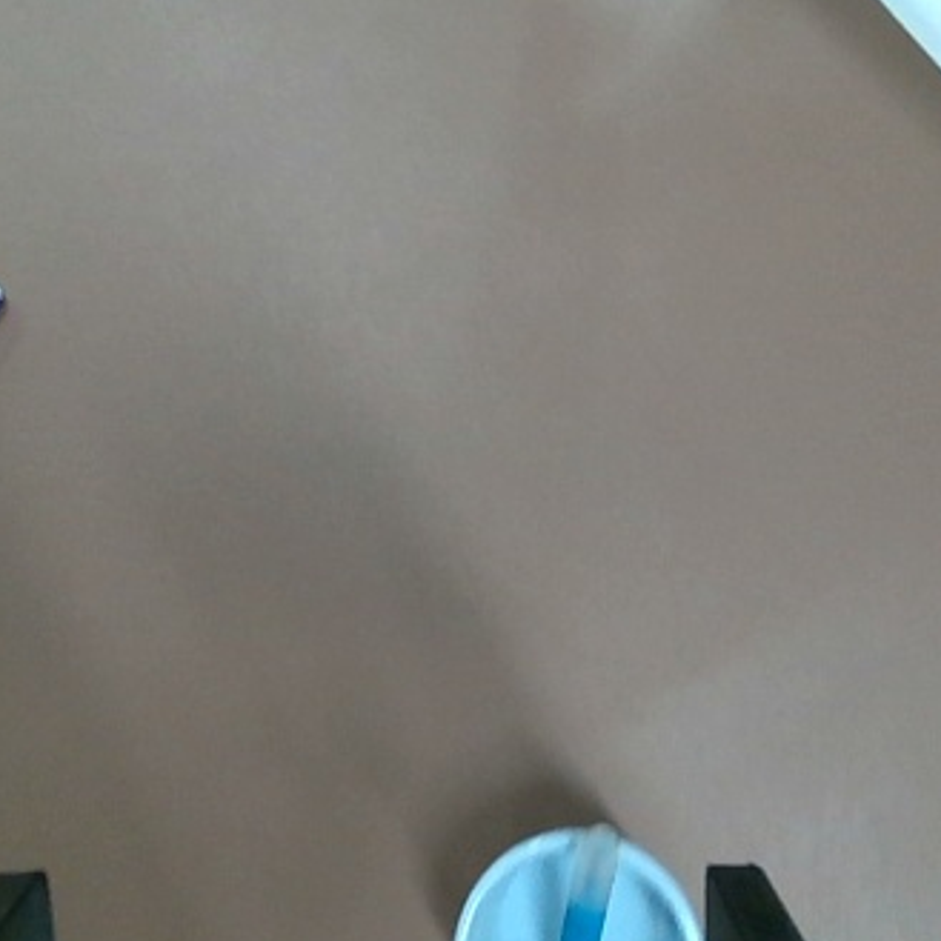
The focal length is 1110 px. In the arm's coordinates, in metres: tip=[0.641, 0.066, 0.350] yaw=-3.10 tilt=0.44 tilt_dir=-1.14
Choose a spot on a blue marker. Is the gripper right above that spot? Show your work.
Blue marker: at (596, 856)
Where the gripper would land: (543, 840)
Offset right in the picture: about 0.020 m
Offset up in the picture: about -0.006 m
Picture right, in the arm's axes = (cos(yaw), sin(yaw)) = (cos(-3.10), sin(-3.10)) = (-0.999, -0.042)
Picture up, in the arm's axes = (-sin(yaw), cos(yaw)) = (0.042, -0.999)
Move = offset right * picture right + offset up * picture up = 0.020 * (-0.999, -0.042) + (-0.006) * (0.042, -0.999) = (-0.020, 0.005) m
New position = tip + move = (0.641, 0.066) + (-0.020, 0.005) = (0.621, 0.071) m
Length of the move = sqrt((-0.020)^2 + 0.005^2) = 0.021 m
Lined up (within 0.02 m)? 0.021 >= 0.02, so no
